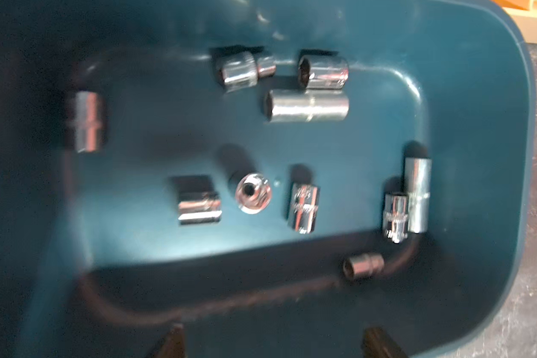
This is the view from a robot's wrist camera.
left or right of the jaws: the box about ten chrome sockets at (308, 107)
Right

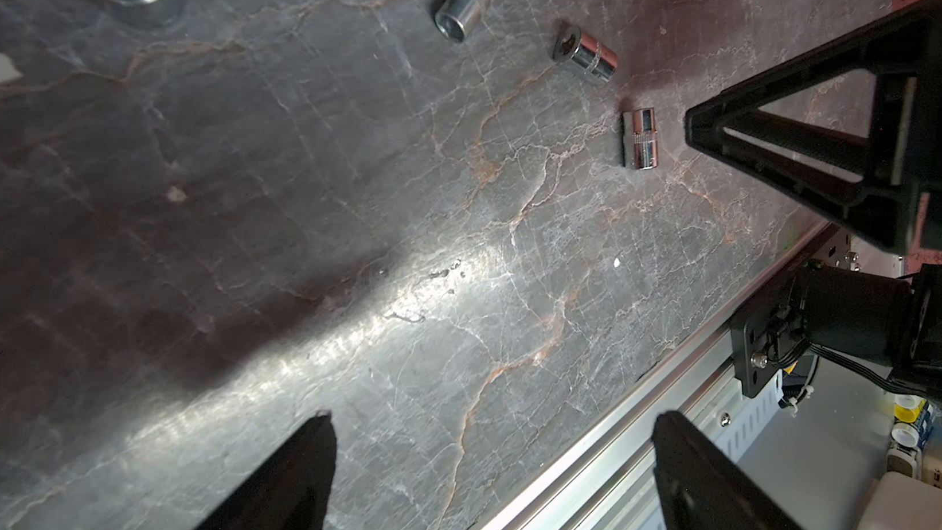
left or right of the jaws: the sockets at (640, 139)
Right

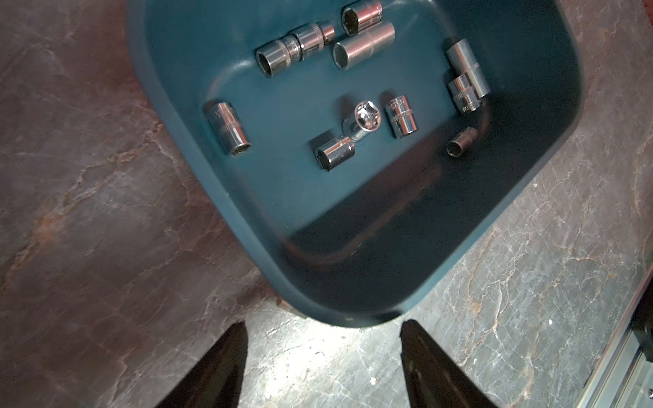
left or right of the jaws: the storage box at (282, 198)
Left

